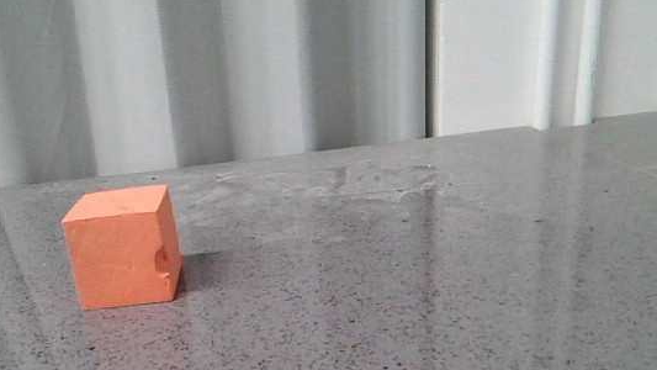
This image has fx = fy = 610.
How wide does the orange cube at column 122, row 247 measure in inches?
Answer: 2.9 inches
Depth estimate for the orange cube at column 122, row 247, please. Report lengths in inches.
Answer: 14.9 inches
